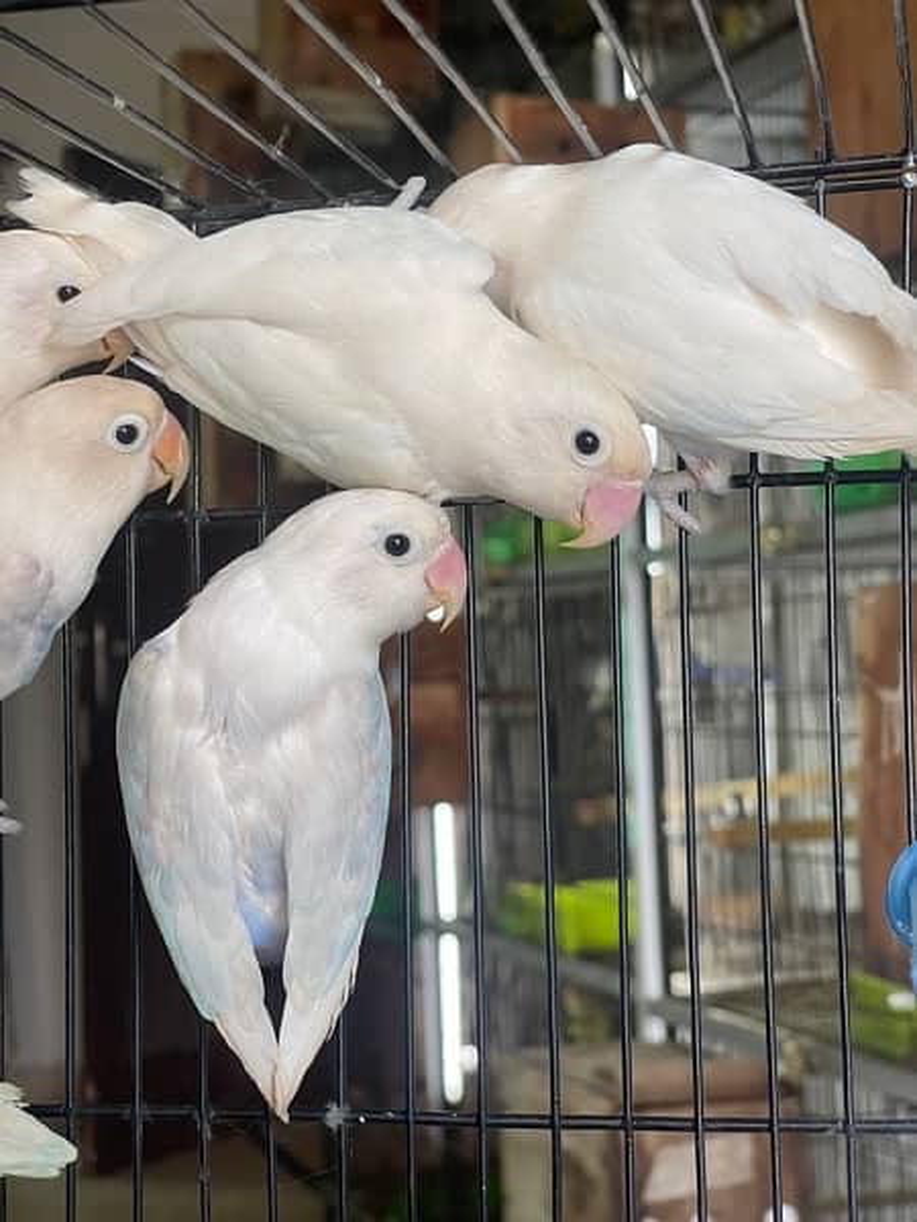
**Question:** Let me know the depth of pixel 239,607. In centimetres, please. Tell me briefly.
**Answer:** Pixel 239,607 is at a depth of 49.8 cm.

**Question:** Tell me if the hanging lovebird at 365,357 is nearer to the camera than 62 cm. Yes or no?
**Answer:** yes

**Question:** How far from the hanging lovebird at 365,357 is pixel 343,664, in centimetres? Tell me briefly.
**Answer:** The Euclidean distance from pixel 343,664 to the hanging lovebird at 365,357 measures 6.6 cm.

